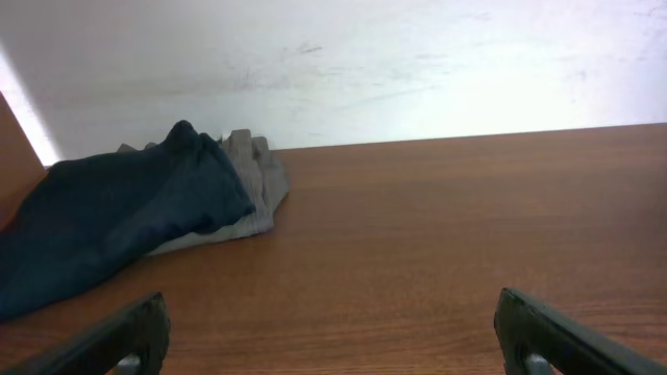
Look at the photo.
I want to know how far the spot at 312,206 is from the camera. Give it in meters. Approximately 0.456 m.
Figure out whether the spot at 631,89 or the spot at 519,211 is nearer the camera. The spot at 519,211.
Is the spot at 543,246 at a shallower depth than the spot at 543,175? Yep.
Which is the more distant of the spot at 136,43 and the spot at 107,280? The spot at 136,43.
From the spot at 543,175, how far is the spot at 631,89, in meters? Approximately 0.277 m.
